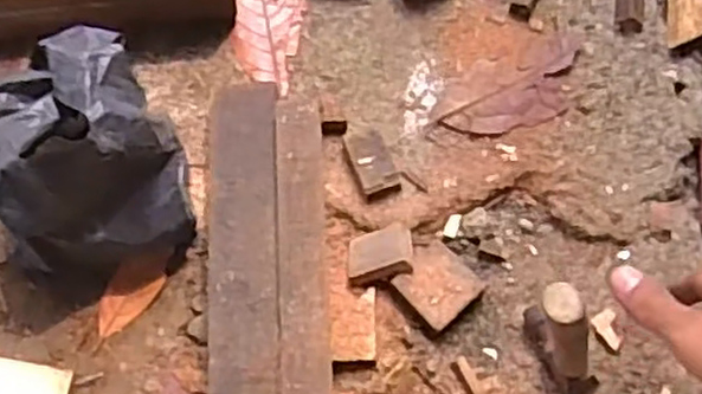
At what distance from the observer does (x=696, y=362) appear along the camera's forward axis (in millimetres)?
409

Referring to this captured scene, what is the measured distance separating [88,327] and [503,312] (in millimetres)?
370

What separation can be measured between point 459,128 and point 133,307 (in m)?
0.34

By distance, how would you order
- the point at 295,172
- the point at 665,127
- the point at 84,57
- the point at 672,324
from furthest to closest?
1. the point at 665,127
2. the point at 295,172
3. the point at 84,57
4. the point at 672,324

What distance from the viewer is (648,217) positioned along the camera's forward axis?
76.5cm

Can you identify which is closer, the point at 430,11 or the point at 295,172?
the point at 295,172

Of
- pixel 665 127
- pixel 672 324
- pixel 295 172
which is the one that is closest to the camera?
pixel 672 324

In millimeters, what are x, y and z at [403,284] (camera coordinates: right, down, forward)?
(45, 76, 746)

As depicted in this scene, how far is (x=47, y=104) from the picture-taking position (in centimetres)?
67.0

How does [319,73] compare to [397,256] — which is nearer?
[397,256]

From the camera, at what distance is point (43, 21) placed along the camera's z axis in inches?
30.85

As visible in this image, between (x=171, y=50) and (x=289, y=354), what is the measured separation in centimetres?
34.0

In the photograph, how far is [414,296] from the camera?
746 mm

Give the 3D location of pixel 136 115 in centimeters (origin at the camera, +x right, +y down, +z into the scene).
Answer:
(-16.9, -6.5, 65.2)

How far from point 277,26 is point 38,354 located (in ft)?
1.26

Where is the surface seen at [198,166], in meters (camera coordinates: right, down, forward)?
(-0.145, -0.030, 0.790)

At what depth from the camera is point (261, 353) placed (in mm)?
692

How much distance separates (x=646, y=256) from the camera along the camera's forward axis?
75.9 centimetres

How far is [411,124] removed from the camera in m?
0.80

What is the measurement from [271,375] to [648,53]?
47.7cm

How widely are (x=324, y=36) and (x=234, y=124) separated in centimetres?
14.4

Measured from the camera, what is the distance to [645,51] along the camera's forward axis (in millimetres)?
828
